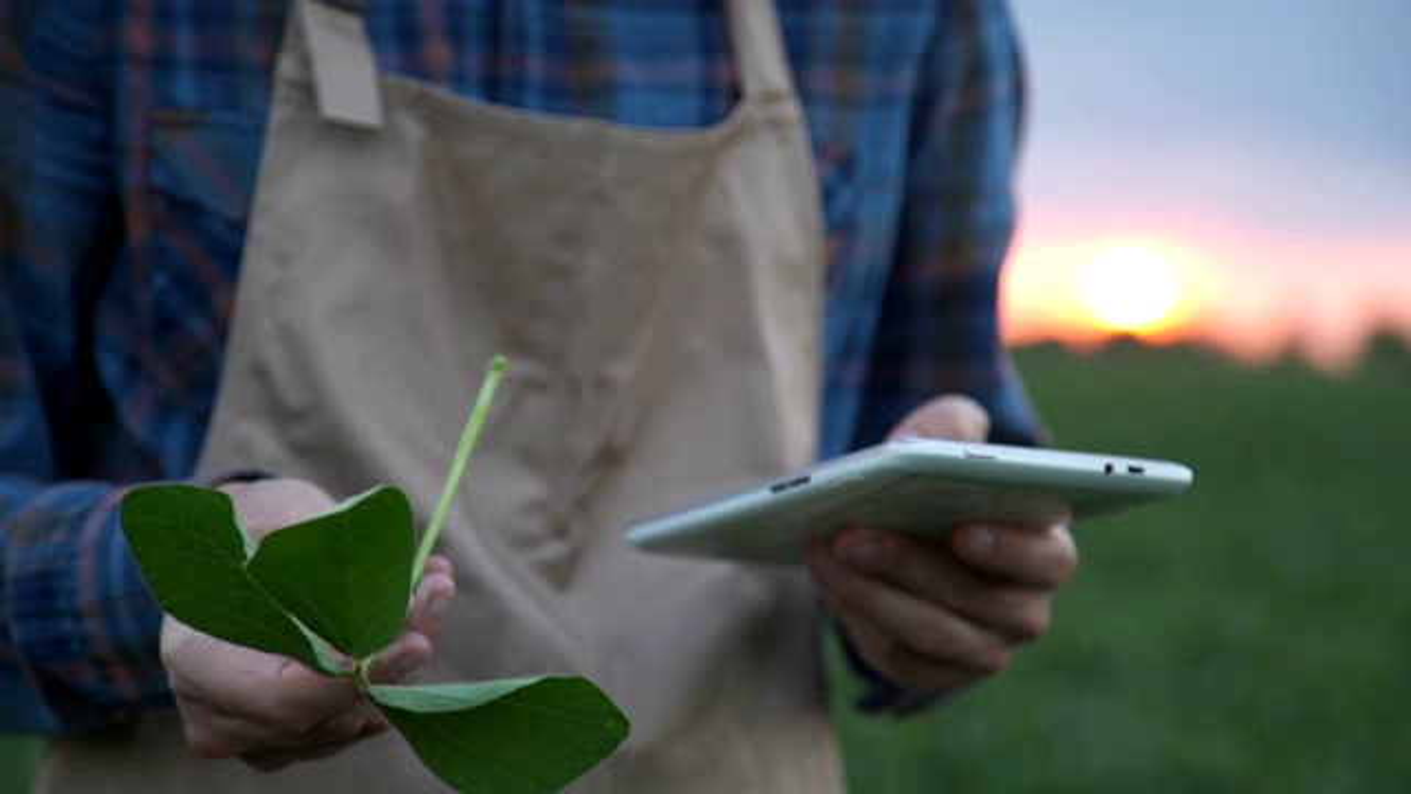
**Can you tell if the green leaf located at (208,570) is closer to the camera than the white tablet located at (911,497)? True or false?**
True.

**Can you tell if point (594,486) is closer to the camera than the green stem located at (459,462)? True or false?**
False.

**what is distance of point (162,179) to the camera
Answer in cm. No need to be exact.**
123 cm.

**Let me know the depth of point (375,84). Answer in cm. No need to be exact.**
124 cm.

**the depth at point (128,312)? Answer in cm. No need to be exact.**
125 cm.

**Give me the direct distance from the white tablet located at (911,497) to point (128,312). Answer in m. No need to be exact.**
0.33 m.

